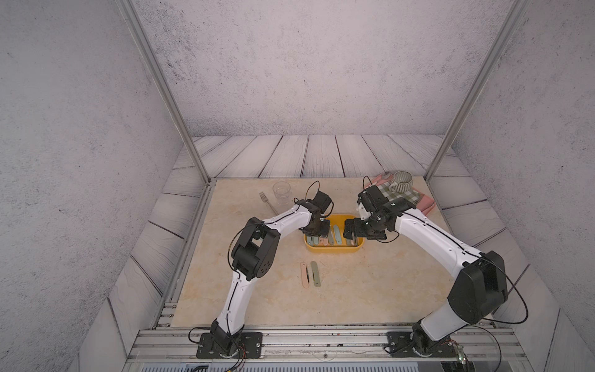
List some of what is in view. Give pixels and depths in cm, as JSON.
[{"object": "olive green folding knife", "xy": [314, 268], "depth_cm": 92.0}, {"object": "clear drinking glass", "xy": [281, 189], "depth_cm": 115.6}, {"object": "aluminium front rail", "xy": [478, 343], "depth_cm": 75.9}]
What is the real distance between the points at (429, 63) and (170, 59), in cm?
93.4
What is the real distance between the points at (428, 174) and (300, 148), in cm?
68.8
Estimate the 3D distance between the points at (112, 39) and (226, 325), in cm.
86.7
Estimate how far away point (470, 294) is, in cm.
43.4
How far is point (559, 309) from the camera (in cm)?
63.0
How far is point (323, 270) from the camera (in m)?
0.911
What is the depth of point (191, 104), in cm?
96.1
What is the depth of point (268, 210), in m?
1.102
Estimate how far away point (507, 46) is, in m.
0.777
